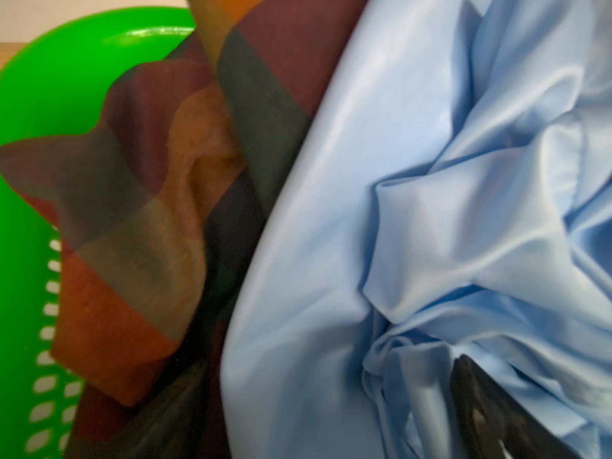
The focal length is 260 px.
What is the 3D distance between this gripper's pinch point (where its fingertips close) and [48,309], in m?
0.099

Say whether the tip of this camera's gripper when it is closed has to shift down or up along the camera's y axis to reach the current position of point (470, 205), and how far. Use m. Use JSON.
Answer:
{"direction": "up", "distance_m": 0.056}

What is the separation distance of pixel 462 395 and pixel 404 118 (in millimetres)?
84

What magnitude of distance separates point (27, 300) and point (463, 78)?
157 millimetres

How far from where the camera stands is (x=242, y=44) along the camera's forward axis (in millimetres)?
76

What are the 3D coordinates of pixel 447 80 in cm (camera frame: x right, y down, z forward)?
(4.4, -4.4, 7.6)

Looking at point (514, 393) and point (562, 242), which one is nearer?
point (562, 242)

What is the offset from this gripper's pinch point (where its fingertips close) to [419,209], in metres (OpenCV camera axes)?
(0.027, -0.054, -0.018)

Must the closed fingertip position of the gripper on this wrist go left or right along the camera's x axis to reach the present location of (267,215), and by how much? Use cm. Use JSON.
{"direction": "left", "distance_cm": 2.0}

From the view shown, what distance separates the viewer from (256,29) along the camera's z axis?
0.074 metres

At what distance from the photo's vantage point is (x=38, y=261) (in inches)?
3.79

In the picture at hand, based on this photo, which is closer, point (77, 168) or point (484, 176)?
point (484, 176)

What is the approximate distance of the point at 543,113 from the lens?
0.072 m

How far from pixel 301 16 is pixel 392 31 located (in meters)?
0.026

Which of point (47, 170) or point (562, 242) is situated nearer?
point (562, 242)

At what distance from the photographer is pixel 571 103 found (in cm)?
7.1

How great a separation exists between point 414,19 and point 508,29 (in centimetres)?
3.2

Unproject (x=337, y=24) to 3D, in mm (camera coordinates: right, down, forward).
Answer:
(9, -53, 70)

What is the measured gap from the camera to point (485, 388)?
2.87 inches

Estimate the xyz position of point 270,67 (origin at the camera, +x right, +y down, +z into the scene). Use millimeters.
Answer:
(-10, -44, 75)

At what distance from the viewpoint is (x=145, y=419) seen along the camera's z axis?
2.84 inches

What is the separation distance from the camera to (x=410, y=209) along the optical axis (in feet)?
0.258

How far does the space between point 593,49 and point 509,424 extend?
105 millimetres

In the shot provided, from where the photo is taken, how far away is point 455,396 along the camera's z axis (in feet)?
0.267

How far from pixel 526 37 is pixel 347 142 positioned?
59 mm
